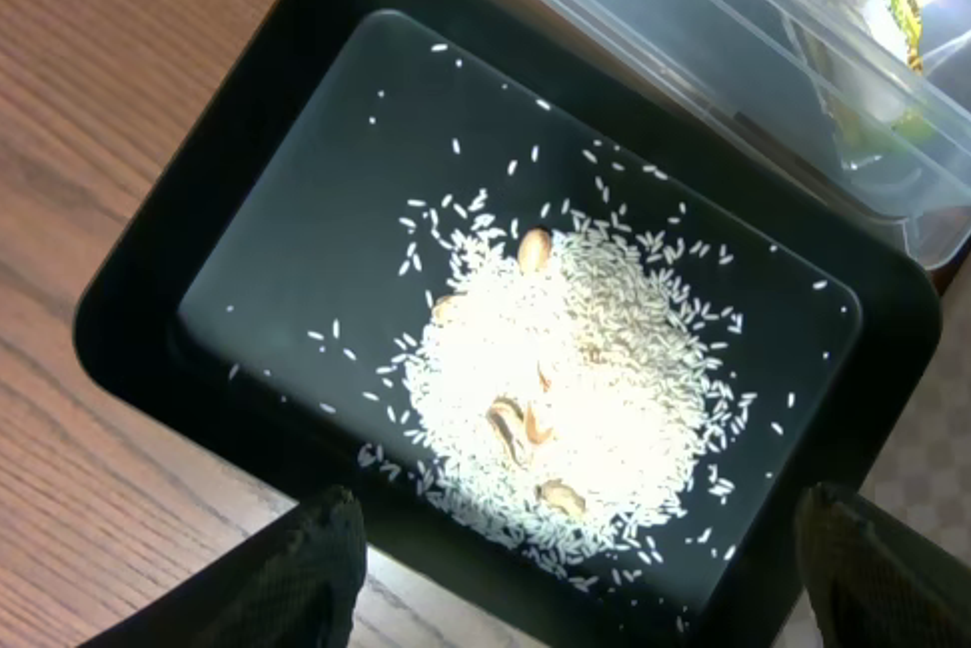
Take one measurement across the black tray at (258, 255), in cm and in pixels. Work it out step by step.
Actual size ≈ 19.3 cm
Edges: (380, 548), (644, 101)
Size in the image = √((644 - 380)² + (548 - 101)²) = 519 px
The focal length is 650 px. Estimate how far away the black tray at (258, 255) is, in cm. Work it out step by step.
Distance = focal length · actual size / size in the image = 650 · 19.3 / 519 = 24.2 cm
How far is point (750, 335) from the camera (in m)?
0.27
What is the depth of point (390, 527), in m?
0.24
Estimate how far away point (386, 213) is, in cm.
26.5
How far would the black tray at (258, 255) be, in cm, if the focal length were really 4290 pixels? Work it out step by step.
Distance = focal length · actual size / size in the image = 4290 · 19.3 / 519 = 159.5 cm
